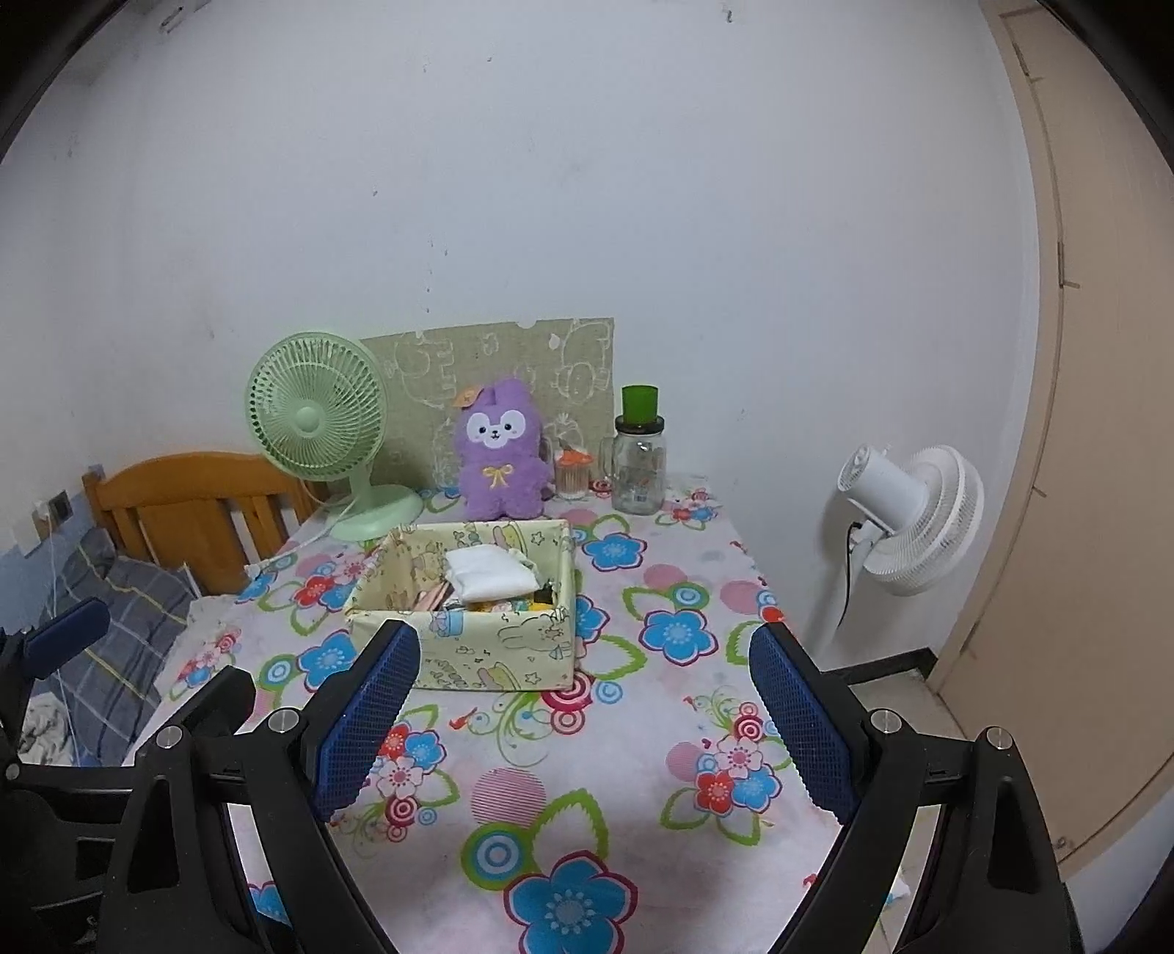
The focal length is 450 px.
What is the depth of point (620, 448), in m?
0.66
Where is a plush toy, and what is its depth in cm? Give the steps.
Location: (499, 428)
Endpoints: (458, 455), (539, 446)
Apparent span = sqrt((539 - 458)**2 + (455 - 446)**2) = 81 px
Physical span ~ 12.7 cm
Depth = focal length * physical span / apparent span = 450 * 12.7 / 81 = 70.6 cm
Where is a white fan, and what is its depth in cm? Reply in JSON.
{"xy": [923, 508], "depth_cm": 61.9}
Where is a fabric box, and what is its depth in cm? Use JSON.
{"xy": [511, 650], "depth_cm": 35.7}
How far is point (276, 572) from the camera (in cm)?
55.7
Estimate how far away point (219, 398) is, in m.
0.69
